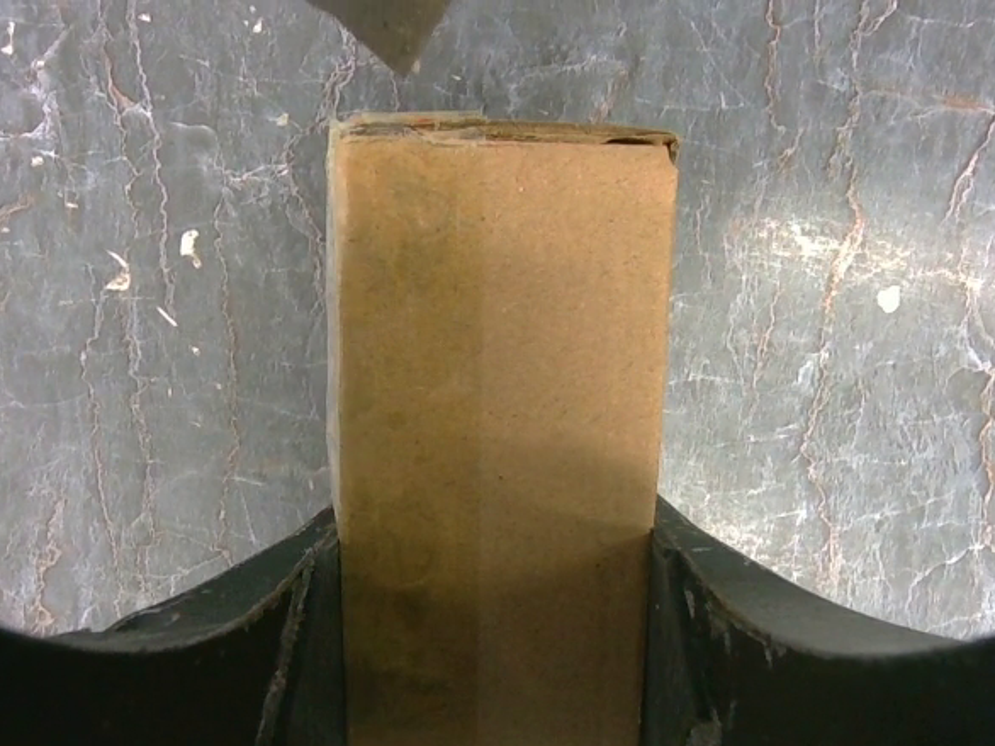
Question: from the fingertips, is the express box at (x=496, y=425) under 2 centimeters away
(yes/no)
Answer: no

